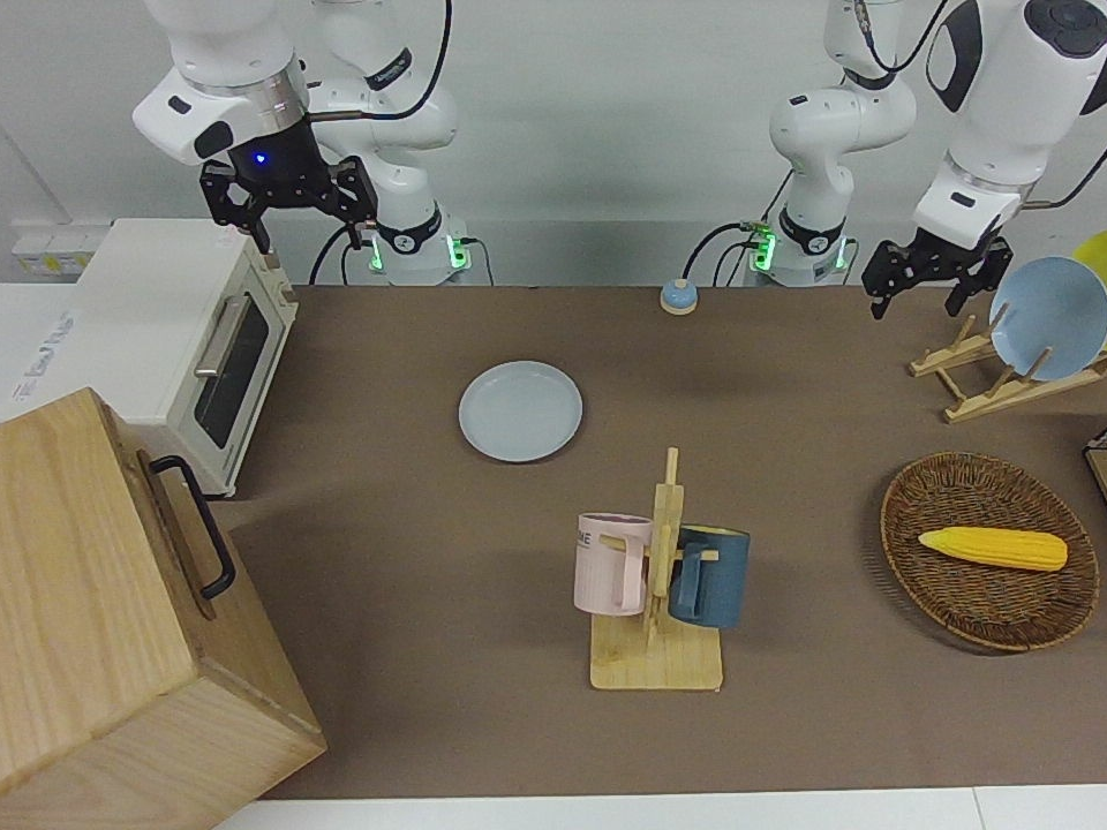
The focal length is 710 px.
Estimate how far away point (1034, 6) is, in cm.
56.8
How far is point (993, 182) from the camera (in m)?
0.65
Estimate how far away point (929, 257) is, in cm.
76.0
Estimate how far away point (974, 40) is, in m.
0.63
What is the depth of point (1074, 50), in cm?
55.5
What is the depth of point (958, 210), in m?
0.65
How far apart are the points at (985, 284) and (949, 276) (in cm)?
5.3
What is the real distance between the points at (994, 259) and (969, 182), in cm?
15.1
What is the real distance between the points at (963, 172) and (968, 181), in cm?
1.0
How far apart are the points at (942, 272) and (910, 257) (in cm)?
4.7
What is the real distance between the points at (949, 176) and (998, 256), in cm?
14.8
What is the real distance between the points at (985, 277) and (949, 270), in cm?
6.3
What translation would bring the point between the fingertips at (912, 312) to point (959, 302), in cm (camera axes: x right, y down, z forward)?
4.6, -0.9, -2.3
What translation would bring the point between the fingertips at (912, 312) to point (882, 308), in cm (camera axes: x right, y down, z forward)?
-4.6, -0.1, -2.8
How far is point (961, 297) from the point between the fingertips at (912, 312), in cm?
5.4
